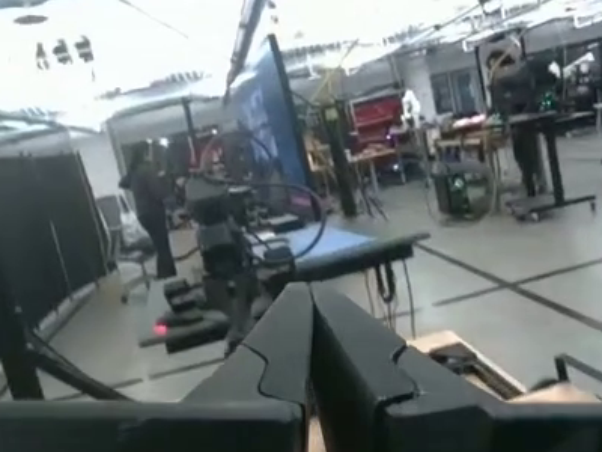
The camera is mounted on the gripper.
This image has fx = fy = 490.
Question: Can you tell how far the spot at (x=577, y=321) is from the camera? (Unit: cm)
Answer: Close to 274.6cm.

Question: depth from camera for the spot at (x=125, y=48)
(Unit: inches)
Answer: Close to 164.2in.

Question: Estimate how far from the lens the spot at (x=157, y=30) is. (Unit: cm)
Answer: 417.2cm from the camera.

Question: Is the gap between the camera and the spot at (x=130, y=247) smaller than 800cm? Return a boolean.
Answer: True

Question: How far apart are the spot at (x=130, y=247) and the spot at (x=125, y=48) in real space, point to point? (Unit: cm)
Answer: Roughly 189.9cm in a straight line.

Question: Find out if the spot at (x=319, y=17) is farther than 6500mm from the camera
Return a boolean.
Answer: False

